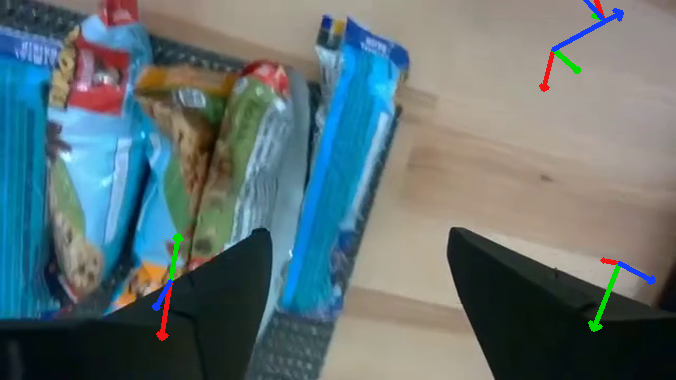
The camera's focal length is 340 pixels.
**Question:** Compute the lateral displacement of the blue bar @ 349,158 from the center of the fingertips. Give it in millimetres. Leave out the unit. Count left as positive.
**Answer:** 5

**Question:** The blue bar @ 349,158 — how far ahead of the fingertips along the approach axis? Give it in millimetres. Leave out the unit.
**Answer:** 37

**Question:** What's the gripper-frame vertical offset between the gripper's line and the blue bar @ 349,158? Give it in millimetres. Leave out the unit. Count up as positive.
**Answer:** 18

